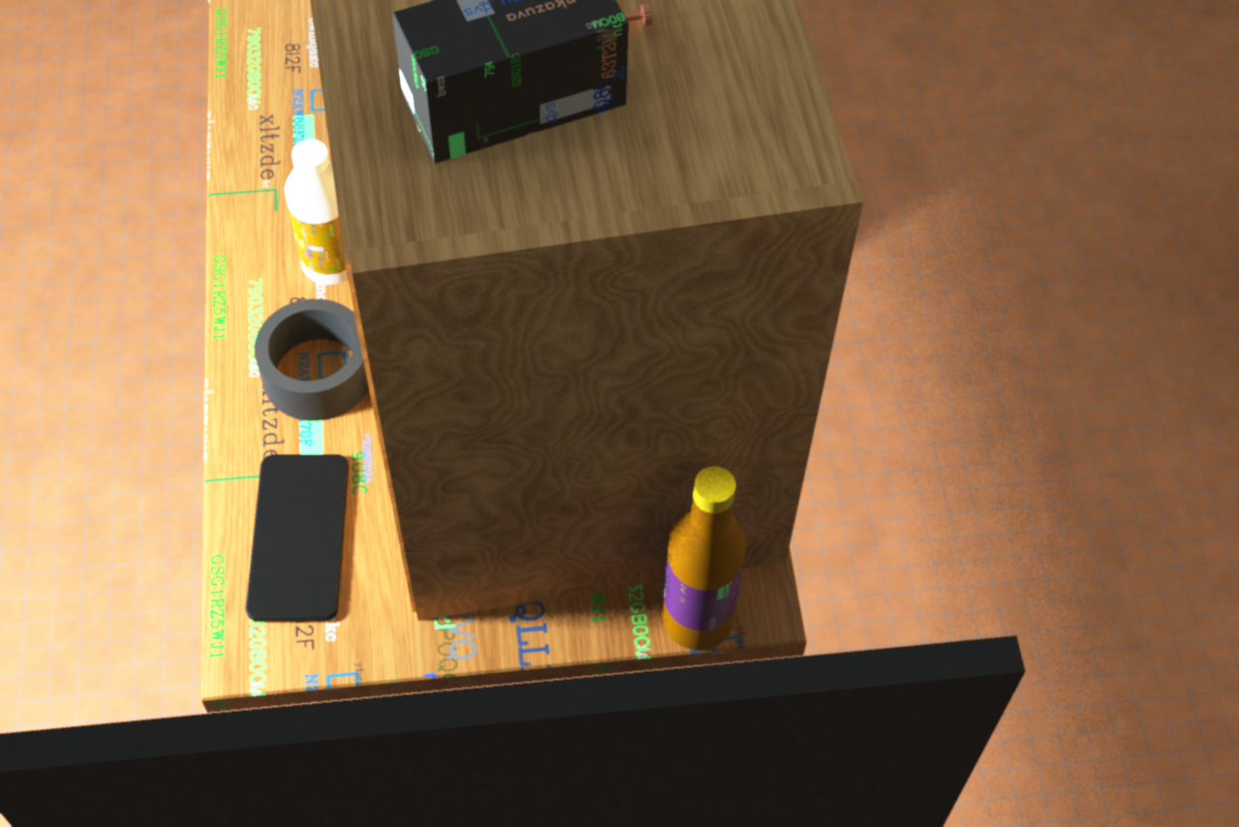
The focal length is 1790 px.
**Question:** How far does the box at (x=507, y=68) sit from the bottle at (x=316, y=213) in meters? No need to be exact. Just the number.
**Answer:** 0.6

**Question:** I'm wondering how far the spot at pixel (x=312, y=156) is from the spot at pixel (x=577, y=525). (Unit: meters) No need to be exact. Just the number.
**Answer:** 0.4

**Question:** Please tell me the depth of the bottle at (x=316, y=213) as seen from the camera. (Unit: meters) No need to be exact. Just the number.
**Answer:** 1.6

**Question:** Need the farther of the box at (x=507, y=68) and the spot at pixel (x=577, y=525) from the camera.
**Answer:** spot at pixel (x=577, y=525)

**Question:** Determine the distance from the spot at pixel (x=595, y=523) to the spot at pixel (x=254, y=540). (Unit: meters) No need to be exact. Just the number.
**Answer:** 0.3

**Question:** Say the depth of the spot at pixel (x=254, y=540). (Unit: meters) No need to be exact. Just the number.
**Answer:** 1.5

